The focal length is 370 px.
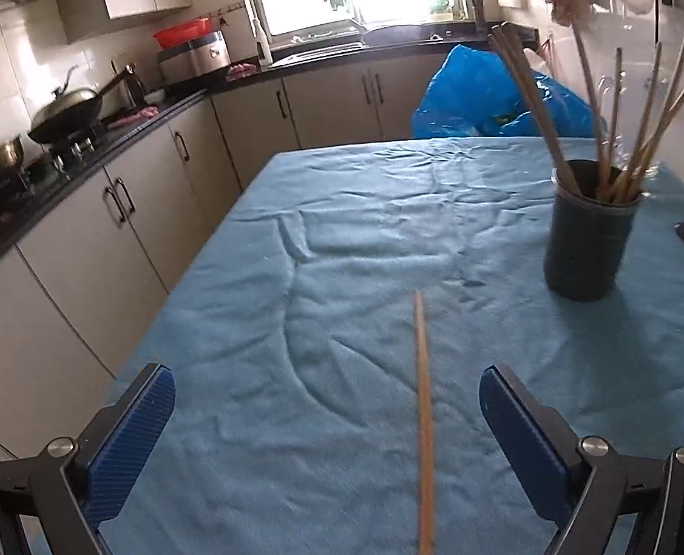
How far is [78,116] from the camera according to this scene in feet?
3.123

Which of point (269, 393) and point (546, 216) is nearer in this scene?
point (269, 393)

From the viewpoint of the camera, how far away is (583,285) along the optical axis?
0.272m

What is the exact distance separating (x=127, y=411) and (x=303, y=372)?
20.9cm

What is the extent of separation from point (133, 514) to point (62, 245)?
85.9cm

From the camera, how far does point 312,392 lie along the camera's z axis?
0.269 m

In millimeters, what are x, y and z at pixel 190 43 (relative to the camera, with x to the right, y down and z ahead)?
(-642, -992, 1268)

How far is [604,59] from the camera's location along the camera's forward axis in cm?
67.8

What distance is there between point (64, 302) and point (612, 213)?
3.557 ft

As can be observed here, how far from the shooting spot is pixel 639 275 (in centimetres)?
28.4

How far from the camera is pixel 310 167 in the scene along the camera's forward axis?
58.6cm

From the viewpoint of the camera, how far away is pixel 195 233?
1.411 meters

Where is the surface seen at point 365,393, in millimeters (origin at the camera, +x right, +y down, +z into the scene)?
(17, 84, 261)

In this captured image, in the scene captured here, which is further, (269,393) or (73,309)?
(73,309)

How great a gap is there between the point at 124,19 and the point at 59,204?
1141mm

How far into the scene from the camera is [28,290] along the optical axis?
66.5 cm

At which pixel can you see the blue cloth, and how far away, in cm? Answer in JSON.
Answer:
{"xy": [331, 242], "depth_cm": 41.3}

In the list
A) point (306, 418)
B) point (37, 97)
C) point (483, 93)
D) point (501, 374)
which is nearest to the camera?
point (501, 374)
